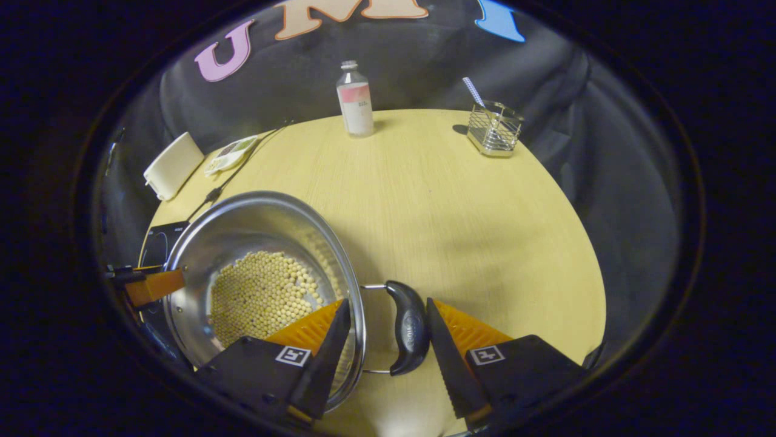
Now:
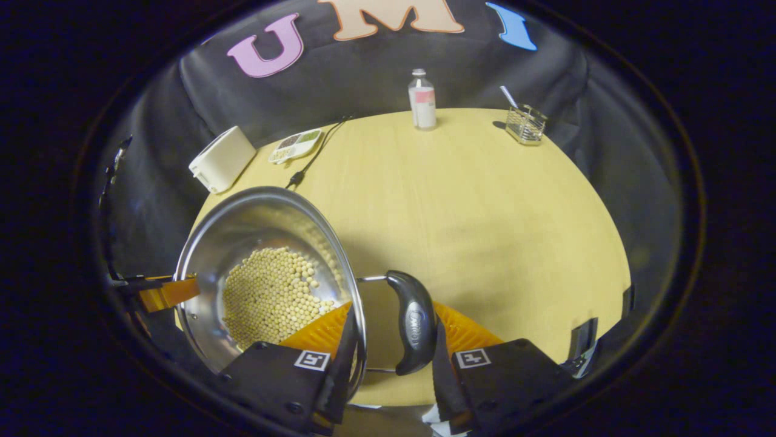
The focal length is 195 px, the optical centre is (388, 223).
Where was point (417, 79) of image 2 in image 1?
[347, 73]
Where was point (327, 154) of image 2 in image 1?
[251, 166]
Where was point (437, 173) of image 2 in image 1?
[341, 198]
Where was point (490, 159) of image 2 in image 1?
[427, 178]
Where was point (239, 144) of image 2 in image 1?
[187, 151]
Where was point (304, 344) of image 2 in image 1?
on the gripper
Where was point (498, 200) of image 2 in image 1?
[415, 244]
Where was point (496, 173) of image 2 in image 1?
[428, 198]
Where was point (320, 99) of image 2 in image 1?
[262, 102]
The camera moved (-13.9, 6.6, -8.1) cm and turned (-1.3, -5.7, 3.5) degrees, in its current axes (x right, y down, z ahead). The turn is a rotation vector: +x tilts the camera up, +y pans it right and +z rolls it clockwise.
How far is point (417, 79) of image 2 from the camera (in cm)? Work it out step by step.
Same point in image 1: (347, 73)
Lens distortion: too large to triangulate
Estimated depth: about 33.7 cm
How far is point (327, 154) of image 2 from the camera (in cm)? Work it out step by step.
Same point in image 1: (251, 166)
Lens distortion: too large to triangulate
Estimated depth: about 46.8 cm
